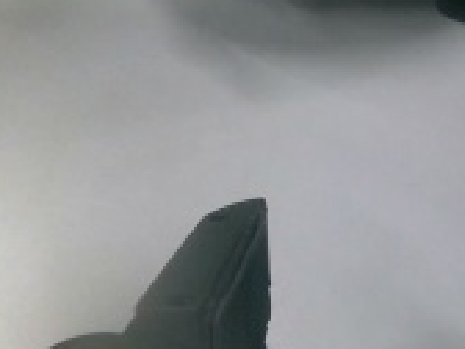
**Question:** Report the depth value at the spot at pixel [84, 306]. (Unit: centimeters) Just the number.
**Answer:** 17.0

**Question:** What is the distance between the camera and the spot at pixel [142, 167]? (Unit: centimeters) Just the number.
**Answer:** 19.5

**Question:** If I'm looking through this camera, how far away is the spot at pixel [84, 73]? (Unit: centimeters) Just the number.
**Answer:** 22.8

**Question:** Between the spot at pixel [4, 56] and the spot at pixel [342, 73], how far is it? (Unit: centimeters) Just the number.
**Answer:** 12.5

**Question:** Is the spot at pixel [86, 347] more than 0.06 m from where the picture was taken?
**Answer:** yes

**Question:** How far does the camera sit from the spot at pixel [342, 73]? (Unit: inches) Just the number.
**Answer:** 7.8

